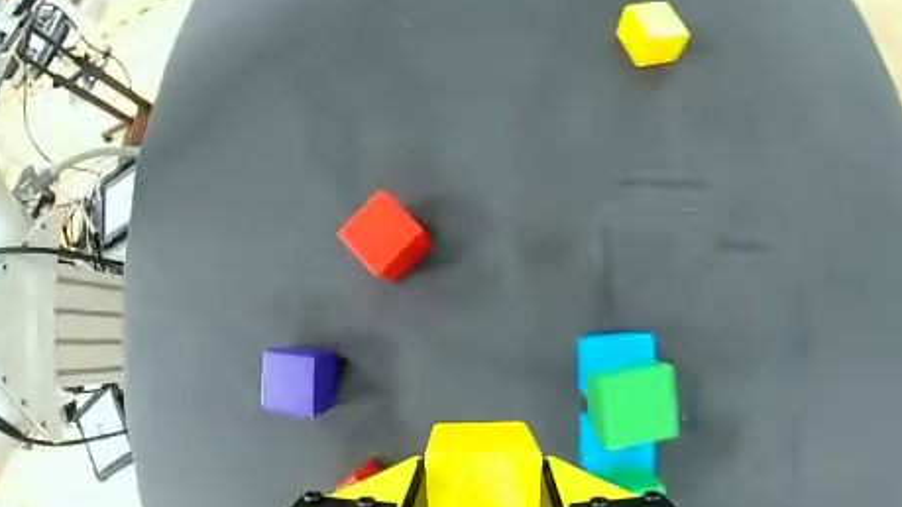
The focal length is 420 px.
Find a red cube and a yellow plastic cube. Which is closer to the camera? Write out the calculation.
Red cube: at (382, 236), depth ~ 18.1 cm
Yellow plastic cube: at (482, 464), depth ~ 10.1 cm
Depths: 10.1 < 18.1
Answer: yellow plastic cube
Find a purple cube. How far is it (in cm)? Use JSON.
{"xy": [299, 374], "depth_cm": 17.8}
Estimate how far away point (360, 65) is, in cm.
21.7
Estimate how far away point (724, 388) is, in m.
0.207
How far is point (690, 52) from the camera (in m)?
0.216
